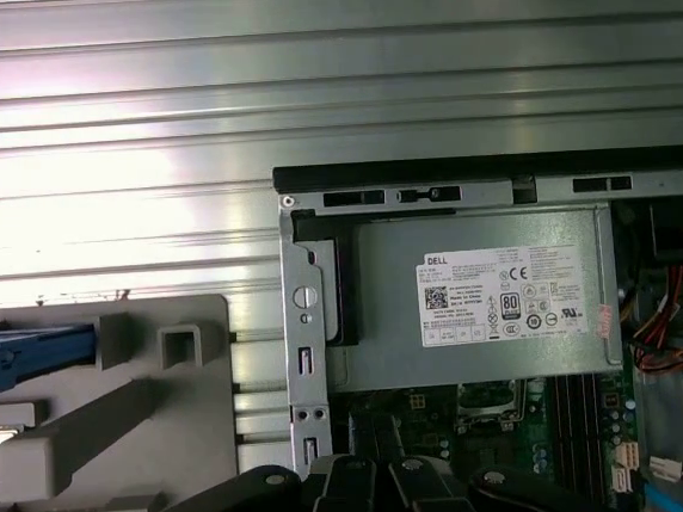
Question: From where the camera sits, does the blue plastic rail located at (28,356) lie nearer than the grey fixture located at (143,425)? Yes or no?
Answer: yes

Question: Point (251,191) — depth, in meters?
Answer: Point (251,191) sits about 0.376 meters away.

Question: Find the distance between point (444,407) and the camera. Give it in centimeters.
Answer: The depth is 35.0 centimeters.

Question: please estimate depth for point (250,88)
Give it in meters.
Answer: 0.379 meters.

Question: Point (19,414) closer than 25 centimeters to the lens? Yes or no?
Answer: no

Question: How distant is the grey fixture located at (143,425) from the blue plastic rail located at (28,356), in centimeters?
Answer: approx 13.1 centimeters

